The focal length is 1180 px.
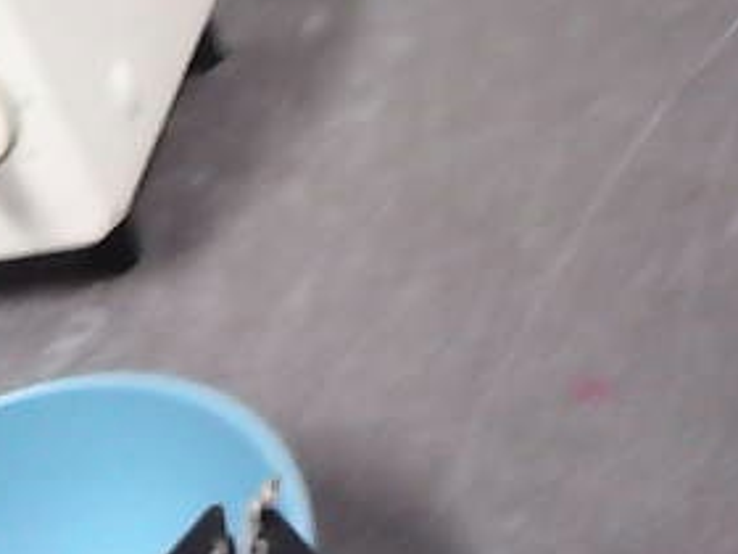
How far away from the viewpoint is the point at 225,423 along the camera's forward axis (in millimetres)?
237

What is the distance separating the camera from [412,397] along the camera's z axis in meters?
0.315

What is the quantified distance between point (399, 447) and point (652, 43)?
202mm

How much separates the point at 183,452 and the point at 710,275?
0.506 feet

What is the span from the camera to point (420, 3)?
0.506 metres

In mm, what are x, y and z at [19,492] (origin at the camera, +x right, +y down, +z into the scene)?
(-81, 50, 268)

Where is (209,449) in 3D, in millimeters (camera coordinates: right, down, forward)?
(-33, 36, 245)

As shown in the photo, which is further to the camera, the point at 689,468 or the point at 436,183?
the point at 436,183

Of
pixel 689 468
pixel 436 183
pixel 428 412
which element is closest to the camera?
pixel 689 468

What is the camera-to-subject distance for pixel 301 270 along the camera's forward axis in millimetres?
372

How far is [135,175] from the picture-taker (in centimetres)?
37.6

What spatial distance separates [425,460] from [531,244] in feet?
0.287

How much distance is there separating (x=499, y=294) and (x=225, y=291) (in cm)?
8.8

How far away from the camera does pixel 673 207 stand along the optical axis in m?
0.354

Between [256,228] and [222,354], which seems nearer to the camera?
[222,354]

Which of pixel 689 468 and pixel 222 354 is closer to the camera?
pixel 689 468

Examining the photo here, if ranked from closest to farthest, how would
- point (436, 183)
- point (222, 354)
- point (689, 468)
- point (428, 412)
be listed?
point (689, 468)
point (428, 412)
point (222, 354)
point (436, 183)

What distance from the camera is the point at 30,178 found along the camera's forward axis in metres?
0.345

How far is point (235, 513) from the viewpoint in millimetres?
242

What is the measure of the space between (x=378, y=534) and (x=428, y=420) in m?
0.037

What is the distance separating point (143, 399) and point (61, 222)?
0.119 m

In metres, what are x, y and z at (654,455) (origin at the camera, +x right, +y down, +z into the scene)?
(0.065, 0.041, 0.282)

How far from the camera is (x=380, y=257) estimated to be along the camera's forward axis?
0.368 m
